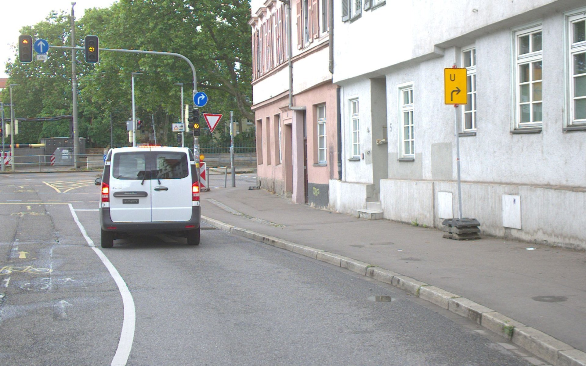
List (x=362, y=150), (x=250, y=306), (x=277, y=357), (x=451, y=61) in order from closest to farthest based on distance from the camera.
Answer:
1. (x=277, y=357)
2. (x=250, y=306)
3. (x=451, y=61)
4. (x=362, y=150)

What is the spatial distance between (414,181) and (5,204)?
53.8 feet

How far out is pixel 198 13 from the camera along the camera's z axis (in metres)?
66.2

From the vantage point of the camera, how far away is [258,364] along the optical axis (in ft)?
26.3

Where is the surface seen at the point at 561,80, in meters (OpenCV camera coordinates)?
(4.07, -1.48, 15.78)

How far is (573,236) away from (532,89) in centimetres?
322

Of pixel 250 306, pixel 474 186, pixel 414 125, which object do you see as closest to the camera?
pixel 250 306

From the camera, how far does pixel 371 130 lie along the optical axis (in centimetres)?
2670

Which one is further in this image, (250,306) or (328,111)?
(328,111)

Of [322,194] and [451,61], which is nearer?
[451,61]

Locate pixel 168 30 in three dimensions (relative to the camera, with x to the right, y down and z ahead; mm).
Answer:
(-7628, -9181, 64842)

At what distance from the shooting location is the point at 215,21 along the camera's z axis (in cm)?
6545

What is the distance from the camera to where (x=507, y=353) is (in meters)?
8.50

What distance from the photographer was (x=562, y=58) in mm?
15716

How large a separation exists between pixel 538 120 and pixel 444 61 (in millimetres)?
4465

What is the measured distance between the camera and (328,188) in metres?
31.0

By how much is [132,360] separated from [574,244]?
28.7 feet

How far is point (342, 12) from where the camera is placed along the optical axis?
93.1ft

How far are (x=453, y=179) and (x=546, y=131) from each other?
411 centimetres

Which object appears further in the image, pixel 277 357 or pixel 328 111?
pixel 328 111

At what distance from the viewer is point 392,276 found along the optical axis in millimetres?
13296

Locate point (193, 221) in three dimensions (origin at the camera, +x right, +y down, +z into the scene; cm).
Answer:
(-176, 75, 1883)

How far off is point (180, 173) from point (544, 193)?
7.97 m
